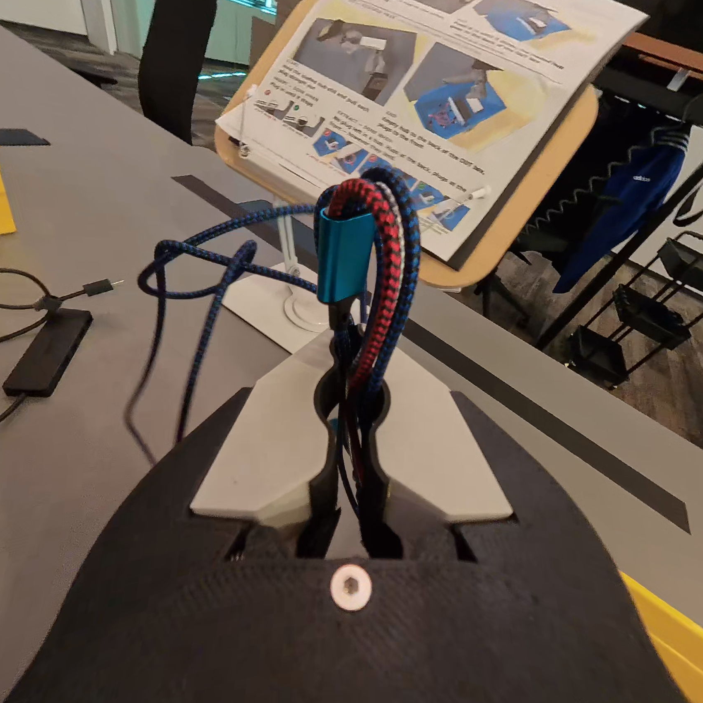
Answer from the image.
[INFO] the black USB hub at 47,352 observed depth (inches): 12
[INFO] the grey table at 81,176 observed depth (inches): 22
[INFO] the surface at 641,595 observed depth (inches): 8
[INFO] the teal plug shell at 343,258 observed depth (inches): 3
[INFO] the surface at 580,262 observed depth (inches): 67
[INFO] the surface at 113,473 observed depth (inches): 10
[INFO] closest to lens, the surface at 568,440 or the surface at 364,13: surface at 364,13
[INFO] range the surface at 580,262 to the grey table at 81,176 (inches): 78
